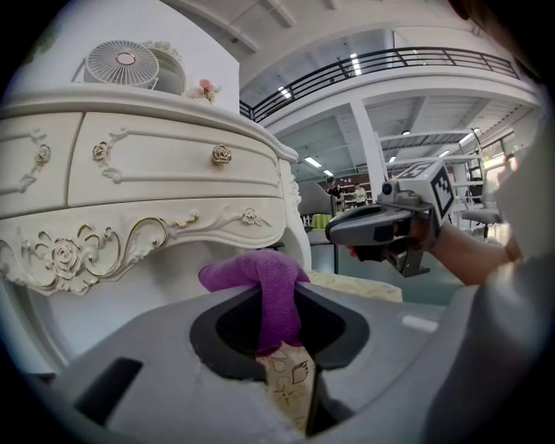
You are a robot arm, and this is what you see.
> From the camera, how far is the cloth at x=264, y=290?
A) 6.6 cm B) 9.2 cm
B)
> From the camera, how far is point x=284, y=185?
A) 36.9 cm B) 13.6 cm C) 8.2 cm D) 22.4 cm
A)
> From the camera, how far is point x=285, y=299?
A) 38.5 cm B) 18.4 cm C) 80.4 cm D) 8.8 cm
D)
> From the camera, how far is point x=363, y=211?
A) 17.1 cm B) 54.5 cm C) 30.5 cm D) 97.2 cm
A)
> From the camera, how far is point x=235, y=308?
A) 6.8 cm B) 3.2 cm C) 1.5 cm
A)
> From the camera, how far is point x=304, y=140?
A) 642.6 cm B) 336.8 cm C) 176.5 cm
B)
